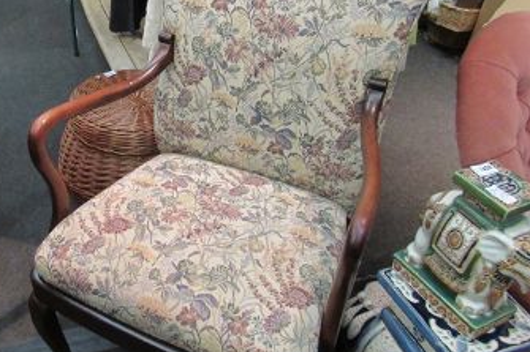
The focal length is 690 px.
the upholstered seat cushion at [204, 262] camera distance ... 49.0 in
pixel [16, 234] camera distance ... 75.5 in
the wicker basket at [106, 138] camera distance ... 70.5 in
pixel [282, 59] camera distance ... 52.8 in
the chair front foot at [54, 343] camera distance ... 56.3 in
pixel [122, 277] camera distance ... 48.8 in
